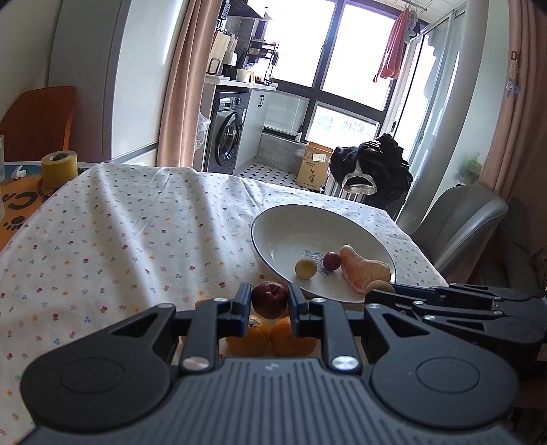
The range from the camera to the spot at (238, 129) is 196.8 centimetres.
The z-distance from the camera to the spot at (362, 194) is 128.4 centimetres.
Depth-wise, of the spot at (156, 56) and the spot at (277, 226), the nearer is the spot at (277, 226).
